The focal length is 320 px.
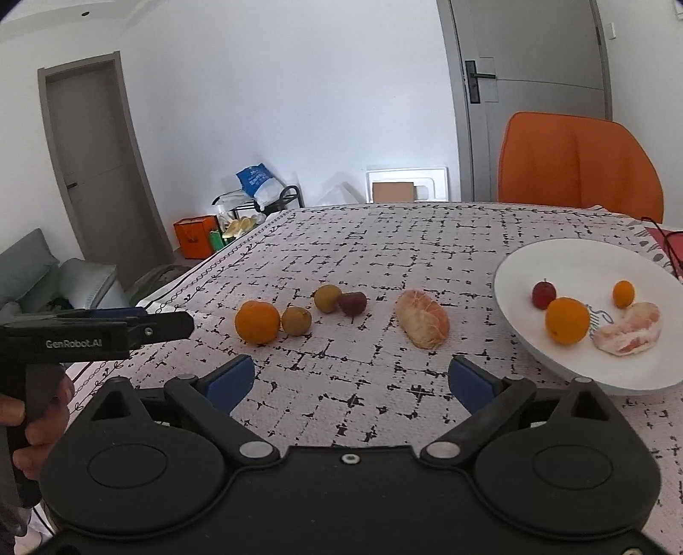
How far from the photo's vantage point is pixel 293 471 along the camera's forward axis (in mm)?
51

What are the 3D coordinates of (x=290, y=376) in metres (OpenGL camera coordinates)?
(-0.048, -0.074, -0.242)

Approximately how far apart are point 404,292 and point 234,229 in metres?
2.04

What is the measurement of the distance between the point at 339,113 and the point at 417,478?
1878 millimetres

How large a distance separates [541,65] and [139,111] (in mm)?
2903

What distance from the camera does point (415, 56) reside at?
131.6 centimetres

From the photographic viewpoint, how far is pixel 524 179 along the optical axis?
60.5cm

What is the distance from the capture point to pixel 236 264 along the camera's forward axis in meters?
0.45

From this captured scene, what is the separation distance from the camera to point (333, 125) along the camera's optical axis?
1.69m

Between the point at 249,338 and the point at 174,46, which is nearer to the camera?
the point at 249,338

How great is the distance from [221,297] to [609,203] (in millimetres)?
849

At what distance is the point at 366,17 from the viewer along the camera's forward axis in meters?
1.26

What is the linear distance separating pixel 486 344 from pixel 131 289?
2.80 metres

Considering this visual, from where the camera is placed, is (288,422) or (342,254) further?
(342,254)

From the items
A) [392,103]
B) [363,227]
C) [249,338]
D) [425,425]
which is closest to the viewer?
[425,425]

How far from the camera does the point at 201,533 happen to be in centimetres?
3.3

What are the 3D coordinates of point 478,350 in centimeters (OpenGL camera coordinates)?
(9.9, -5.2, -22.9)

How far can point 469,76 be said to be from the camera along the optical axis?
1269 mm

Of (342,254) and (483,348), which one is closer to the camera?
(483,348)

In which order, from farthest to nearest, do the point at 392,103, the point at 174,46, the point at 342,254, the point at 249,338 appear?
the point at 174,46 → the point at 392,103 → the point at 342,254 → the point at 249,338

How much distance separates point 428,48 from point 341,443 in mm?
1734

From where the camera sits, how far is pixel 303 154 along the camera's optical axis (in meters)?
1.85

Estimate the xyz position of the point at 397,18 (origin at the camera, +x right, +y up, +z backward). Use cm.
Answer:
(24.0, 137.3, -121.7)
